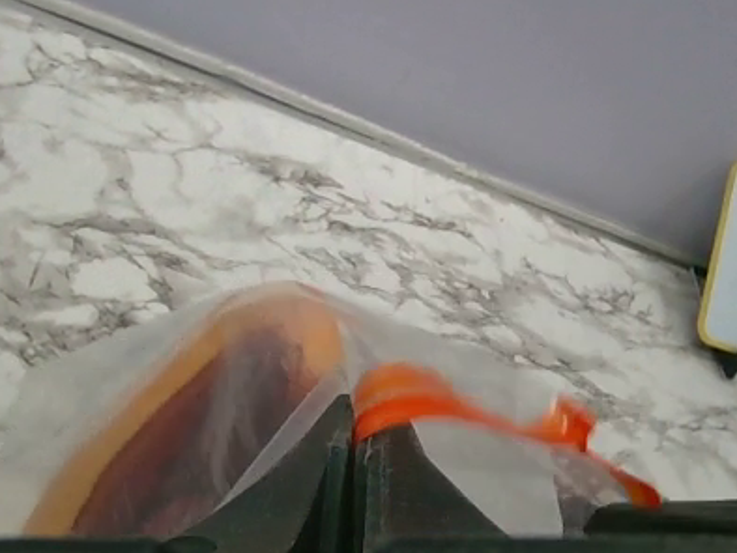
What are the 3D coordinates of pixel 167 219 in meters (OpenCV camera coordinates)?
(-0.159, -0.045, 0.593)

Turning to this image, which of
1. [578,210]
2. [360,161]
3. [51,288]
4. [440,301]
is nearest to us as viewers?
[51,288]

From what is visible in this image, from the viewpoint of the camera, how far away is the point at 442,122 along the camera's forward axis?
787 millimetres

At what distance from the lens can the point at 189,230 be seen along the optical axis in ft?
1.952

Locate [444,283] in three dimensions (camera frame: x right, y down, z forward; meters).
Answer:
(0.071, 0.007, 0.685)

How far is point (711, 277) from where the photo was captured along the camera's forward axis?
0.779 m

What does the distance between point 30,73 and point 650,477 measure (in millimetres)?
641

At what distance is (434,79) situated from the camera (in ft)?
2.447

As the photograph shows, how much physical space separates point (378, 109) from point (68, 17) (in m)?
0.303

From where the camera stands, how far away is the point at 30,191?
0.556 m

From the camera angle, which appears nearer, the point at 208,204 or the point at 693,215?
the point at 208,204

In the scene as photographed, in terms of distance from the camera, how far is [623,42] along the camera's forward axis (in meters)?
0.701

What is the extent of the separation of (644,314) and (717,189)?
0.182m

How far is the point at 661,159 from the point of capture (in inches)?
31.93

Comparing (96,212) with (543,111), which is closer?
(96,212)

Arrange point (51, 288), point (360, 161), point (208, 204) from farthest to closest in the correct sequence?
point (360, 161), point (208, 204), point (51, 288)

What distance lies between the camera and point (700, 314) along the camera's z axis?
776 mm

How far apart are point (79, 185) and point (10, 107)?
0.291 feet

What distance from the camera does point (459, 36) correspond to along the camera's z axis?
707 mm

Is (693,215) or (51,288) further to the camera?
(693,215)

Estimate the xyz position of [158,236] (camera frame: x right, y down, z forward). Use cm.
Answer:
(-16.3, -3.1, 58.0)

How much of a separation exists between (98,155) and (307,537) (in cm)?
57.7

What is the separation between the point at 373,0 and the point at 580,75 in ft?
0.718
